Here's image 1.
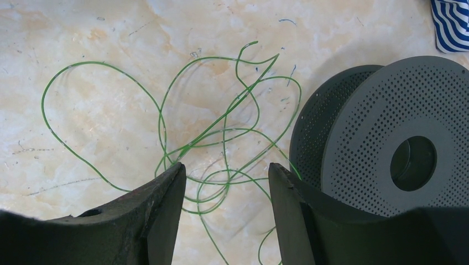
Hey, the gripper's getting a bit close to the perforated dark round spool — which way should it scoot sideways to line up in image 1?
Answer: right
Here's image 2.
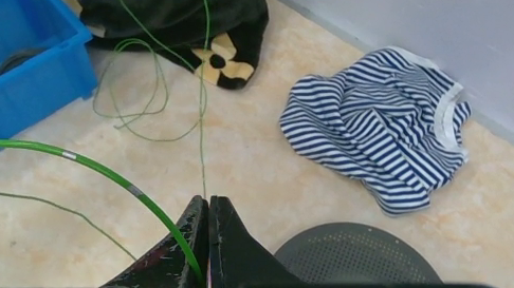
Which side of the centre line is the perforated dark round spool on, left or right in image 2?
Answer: right
